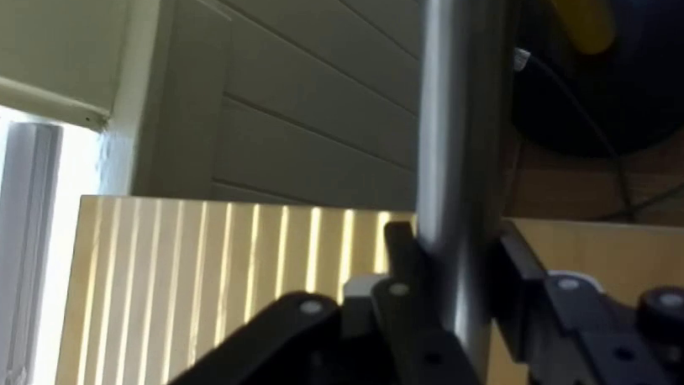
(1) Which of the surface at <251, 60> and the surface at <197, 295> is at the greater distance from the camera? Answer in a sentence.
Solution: The surface at <251, 60> is deeper.
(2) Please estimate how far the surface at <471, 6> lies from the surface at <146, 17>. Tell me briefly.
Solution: Straight line: 37.7 cm.
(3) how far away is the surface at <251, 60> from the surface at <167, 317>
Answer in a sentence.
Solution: That's roughly 32.6 cm.
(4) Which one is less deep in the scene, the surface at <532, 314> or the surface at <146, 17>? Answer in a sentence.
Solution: The surface at <532, 314> is closer.
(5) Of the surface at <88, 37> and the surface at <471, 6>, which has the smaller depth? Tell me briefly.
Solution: the surface at <471, 6>
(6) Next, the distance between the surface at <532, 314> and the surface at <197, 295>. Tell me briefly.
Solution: Straight line: 23.7 cm.
